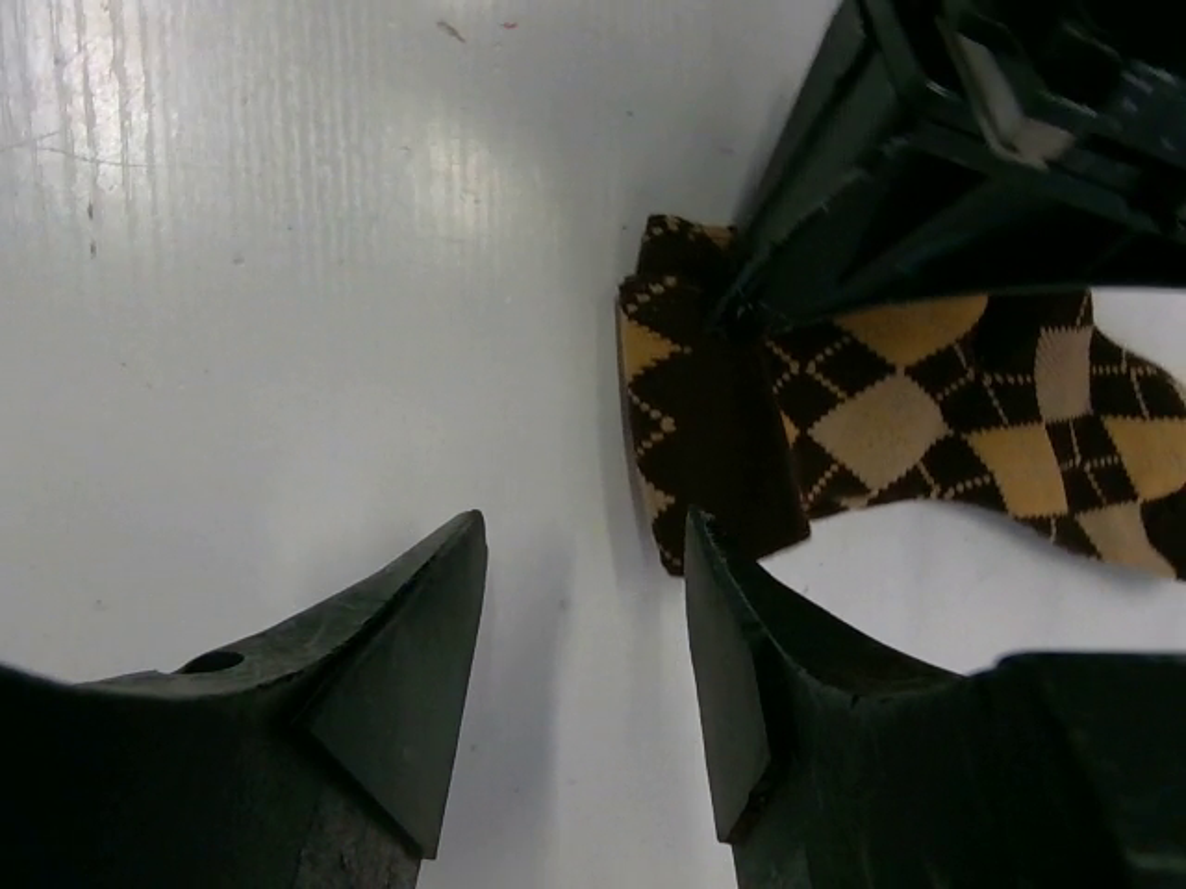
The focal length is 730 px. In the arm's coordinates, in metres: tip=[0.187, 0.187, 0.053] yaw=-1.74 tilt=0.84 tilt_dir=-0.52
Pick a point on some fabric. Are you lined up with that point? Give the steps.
Fabric: at (994, 402)
Spot straight below the gripper: (526, 494)
Gap right in the image ≈ 0.150 m
Gap up in the image ≈ 0.023 m
Image right, in the arm's axes = (cos(yaw), sin(yaw)) = (cos(-1.74), sin(-1.74)) = (-0.168, -0.986)
Image up, in the arm's axes = (-sin(yaw), cos(yaw)) = (0.986, -0.168)
Move = gap right × image right + gap up × image up = 0.150 × (-0.168, -0.986) + 0.023 × (0.986, -0.168) = (-0.003, -0.152) m
New position = tip + move = (0.187, 0.187) + (-0.003, -0.152) = (0.184, 0.035) m
Length of the move = √((-0.003)² + (-0.152)²) = 0.152 m
Lined up (within 0.02 m)? 0.152 ≥ 0.02, so no
